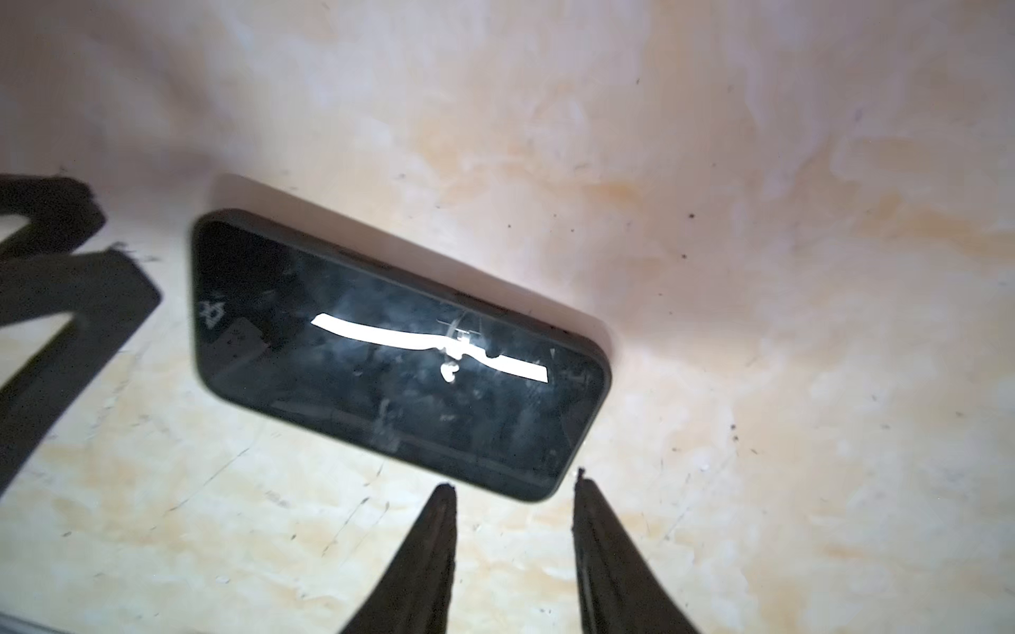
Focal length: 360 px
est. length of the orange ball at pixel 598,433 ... No orange ball in this image
